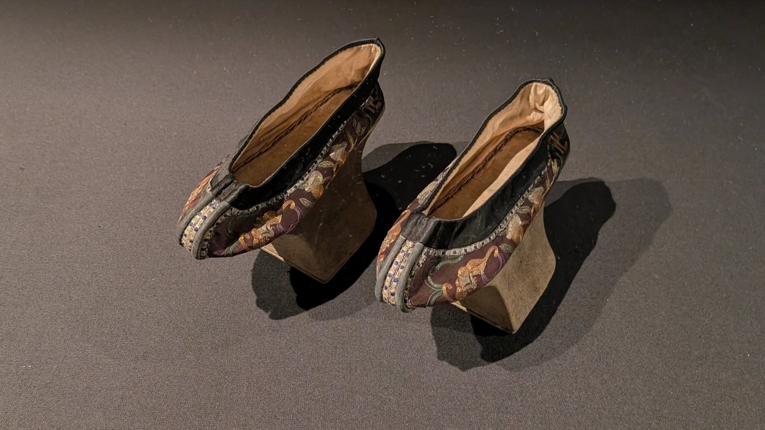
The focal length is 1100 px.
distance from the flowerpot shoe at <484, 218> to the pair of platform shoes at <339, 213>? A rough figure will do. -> 6 inches
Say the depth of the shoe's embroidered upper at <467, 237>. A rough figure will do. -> 28 inches
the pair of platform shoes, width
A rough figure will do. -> 9 inches
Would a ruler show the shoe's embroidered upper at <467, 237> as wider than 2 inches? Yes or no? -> yes
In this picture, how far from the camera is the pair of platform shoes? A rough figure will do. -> 32 inches
